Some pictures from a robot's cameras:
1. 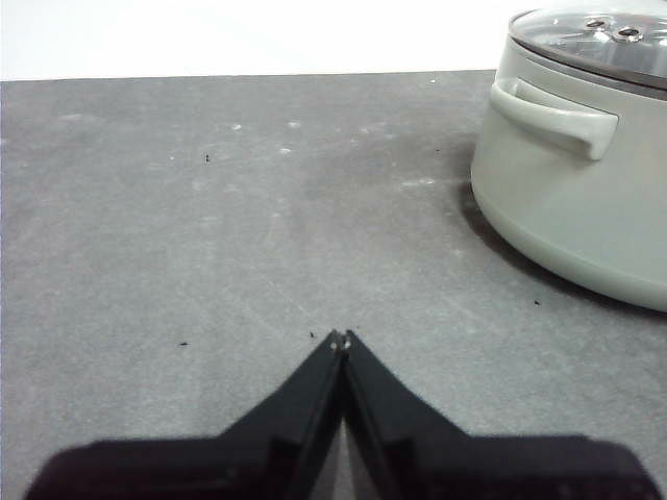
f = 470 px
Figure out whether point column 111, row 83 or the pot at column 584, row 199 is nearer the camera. Going with the pot at column 584, row 199.
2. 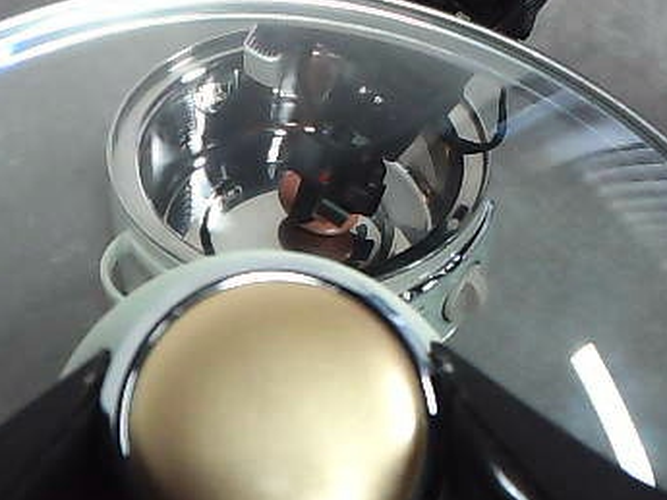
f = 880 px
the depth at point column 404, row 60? Close to 23.4 cm.
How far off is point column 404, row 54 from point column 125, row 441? The distance is about 15.2 cm.
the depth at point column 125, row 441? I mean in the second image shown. Its depth is about 10.8 cm.
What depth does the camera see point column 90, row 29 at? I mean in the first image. Close to 62.0 cm.
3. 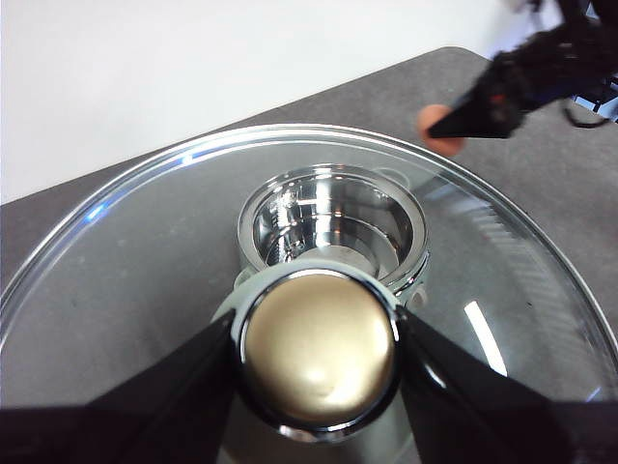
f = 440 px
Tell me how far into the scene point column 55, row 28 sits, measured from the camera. Close to 63.2 cm.
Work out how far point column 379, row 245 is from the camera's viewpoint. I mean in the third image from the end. It's roughly 34.8 cm from the lens.
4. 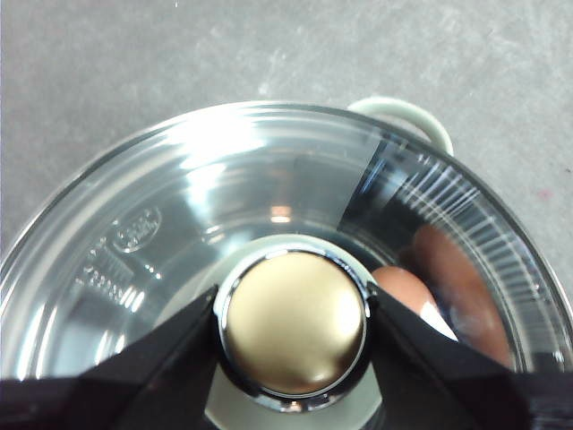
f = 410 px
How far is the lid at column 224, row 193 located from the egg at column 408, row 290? Straight line: 11.3 cm.
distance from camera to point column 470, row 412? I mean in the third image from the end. Around 10.8 cm.
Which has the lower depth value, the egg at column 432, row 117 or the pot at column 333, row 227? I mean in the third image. That would be the egg.
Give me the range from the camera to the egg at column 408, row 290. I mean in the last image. About 22.1 cm from the camera.
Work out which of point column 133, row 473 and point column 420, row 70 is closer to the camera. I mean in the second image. I'd say point column 133, row 473.
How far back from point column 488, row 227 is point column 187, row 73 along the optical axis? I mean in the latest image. Approximately 18.4 cm.
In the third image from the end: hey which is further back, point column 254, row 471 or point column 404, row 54 Point column 404, row 54, it's more distant.
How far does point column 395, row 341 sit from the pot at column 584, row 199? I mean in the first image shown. Around 13.2 cm.
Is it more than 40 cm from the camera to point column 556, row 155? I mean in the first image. no
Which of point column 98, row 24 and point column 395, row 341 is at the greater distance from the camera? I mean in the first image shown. Point column 98, row 24 lies farther out.
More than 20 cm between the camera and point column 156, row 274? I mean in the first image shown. yes
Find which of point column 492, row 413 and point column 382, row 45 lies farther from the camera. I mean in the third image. The more distant is point column 382, row 45.
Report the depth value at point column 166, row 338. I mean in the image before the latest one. Point column 166, row 338 sits about 58.4 cm away.
